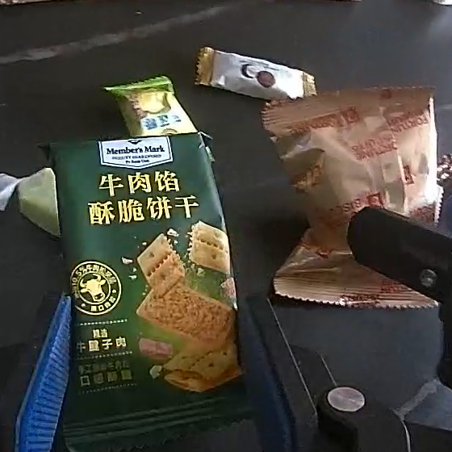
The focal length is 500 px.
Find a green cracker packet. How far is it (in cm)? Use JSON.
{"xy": [140, 212], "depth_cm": 13.2}
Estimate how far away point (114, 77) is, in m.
0.223
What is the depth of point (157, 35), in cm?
24.5
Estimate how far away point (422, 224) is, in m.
0.126
